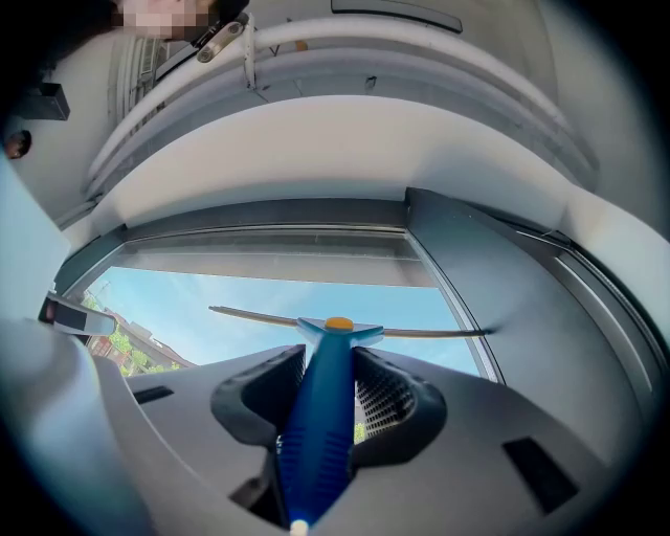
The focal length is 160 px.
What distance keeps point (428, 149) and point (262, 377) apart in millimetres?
557

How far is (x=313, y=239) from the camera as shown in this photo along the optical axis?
1.588 ft

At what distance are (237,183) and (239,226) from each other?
14.5 centimetres

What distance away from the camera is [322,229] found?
1.518 feet

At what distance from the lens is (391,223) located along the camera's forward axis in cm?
42.8

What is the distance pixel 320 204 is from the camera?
0.456m

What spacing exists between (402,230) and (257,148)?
1.627 feet

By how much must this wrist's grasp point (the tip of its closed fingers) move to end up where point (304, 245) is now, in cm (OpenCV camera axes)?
(-8.0, -13.7, 40.2)

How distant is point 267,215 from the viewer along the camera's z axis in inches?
18.50

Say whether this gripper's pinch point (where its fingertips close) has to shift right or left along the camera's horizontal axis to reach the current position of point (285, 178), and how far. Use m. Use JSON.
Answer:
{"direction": "left", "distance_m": 0.130}

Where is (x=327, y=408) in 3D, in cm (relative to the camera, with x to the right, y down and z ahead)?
(-0.2, 7.1, 6.6)

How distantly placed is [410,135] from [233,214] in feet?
1.957

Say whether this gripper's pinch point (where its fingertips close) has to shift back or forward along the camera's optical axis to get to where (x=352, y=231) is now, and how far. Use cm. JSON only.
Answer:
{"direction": "forward", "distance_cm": 34.9}

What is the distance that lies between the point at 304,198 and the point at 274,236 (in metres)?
0.151

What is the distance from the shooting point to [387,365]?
70mm

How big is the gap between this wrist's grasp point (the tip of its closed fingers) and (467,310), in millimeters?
207

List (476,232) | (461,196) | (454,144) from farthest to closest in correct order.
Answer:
(461,196), (454,144), (476,232)

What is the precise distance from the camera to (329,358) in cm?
9.5

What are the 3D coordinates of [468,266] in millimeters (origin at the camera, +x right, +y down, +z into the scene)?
(194, -7, 183)

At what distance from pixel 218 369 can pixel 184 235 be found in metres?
0.757

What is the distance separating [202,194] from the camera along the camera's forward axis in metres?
0.463

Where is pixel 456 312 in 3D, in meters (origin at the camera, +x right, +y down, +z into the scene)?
(0.189, 0.062, 0.197)

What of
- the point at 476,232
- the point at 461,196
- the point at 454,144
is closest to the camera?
the point at 476,232

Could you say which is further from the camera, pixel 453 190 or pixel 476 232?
pixel 453 190

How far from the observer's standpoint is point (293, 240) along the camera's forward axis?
1.624ft

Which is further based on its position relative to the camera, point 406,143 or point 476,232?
point 406,143
